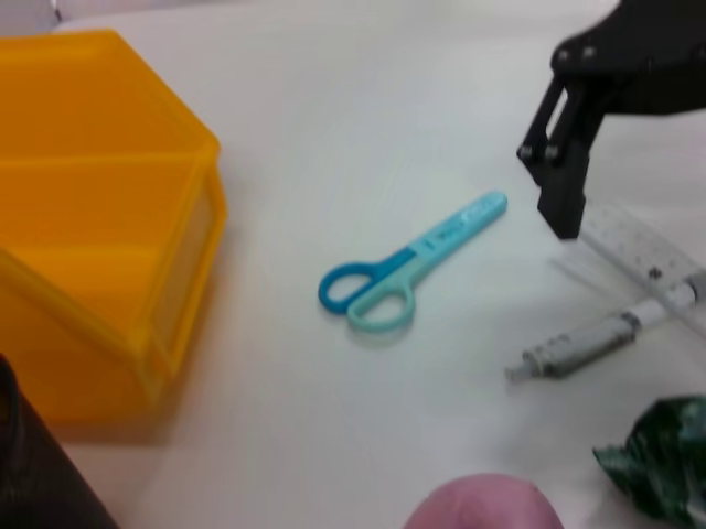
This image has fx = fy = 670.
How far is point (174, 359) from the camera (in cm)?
27.6
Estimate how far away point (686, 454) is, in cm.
22.6
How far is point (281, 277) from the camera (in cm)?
35.4
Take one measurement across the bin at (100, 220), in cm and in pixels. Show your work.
Physical size ≈ 17.7 cm
Opposite edges: (113, 32), (113, 431)
Size in the image = 431 − 32 = 399 px
